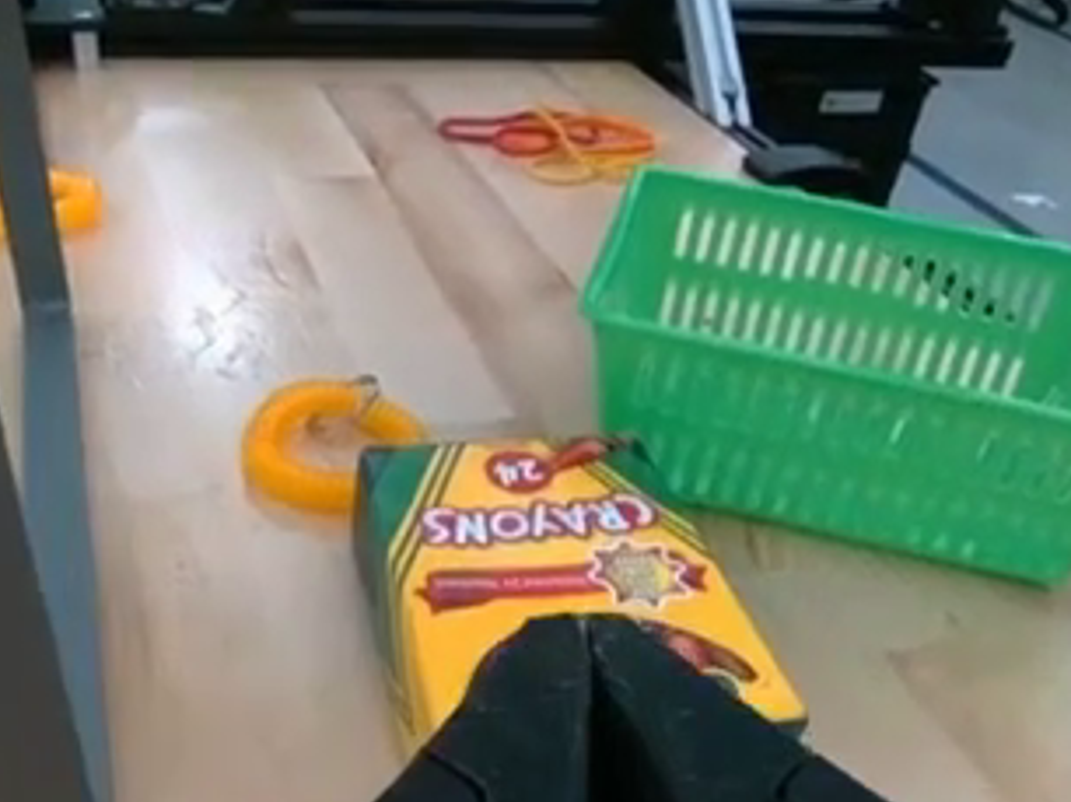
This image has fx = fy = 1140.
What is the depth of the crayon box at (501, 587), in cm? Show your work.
Real size ~ 7.6 cm
Endpoints: (371, 593), (724, 577)
Size in the image = sqrt((724 - 371)**2 + (593 - 577)**2) = 353 px
Depth = focal length * real size / size in the image = 1140 * 7.6 / 353 = 24.5 cm
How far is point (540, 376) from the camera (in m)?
0.36
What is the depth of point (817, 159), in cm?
53.3
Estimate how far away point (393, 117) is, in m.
0.55
